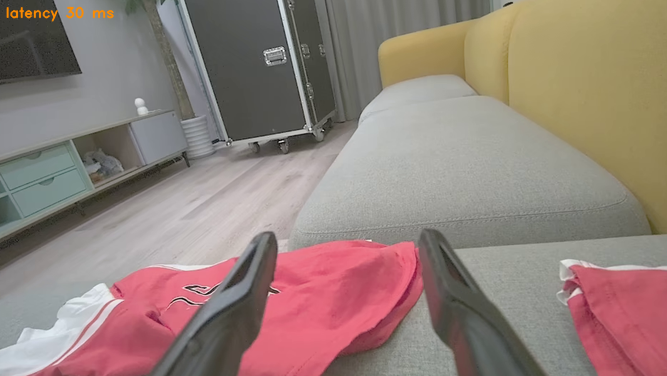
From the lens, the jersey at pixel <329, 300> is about 28.4 cm away.
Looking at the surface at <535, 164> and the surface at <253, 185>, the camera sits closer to the surface at <535, 164>.
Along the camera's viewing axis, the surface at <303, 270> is 35.7 cm out.
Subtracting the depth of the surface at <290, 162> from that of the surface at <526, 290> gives -215.5 cm.
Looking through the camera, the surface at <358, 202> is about 60.2 cm away.
